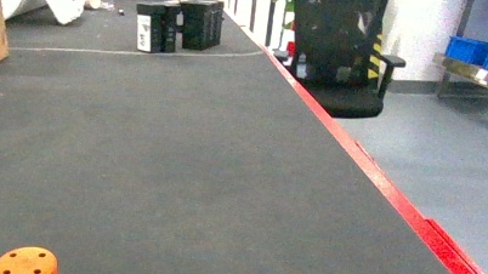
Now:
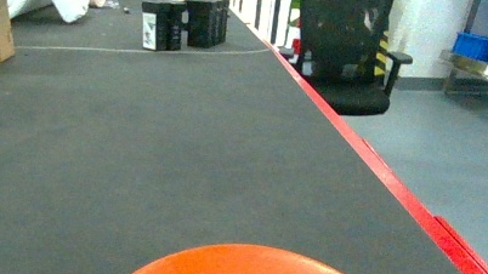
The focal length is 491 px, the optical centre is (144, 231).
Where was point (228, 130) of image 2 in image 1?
[222, 132]
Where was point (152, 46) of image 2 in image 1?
[147, 48]
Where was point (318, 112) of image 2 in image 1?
[312, 114]
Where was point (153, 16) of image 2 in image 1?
[148, 18]
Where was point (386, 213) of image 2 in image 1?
[379, 216]
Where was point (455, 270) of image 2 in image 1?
[447, 273]
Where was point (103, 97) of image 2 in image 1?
[98, 99]
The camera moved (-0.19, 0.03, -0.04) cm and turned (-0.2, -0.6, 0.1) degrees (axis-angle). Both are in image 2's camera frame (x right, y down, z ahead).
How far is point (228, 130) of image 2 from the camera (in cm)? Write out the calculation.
In image 1: (222, 132)
Lens distortion: small
Without the rotation = (222, 132) rotated by (0.2, 0.6, -0.1) degrees = (227, 130)
Parallax in x = 227 − 228 = -1 px, too small to triangulate
Depth by eye ≈ 87.3 cm
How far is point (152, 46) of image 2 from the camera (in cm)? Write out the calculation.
In image 1: (147, 48)
Lens distortion: small
Without the rotation = (147, 48) rotated by (0.2, 0.6, -0.1) degrees = (152, 46)
Parallax in x = 152 − 152 = 0 px, too small to triangulate
Depth by eye ≈ 145.0 cm
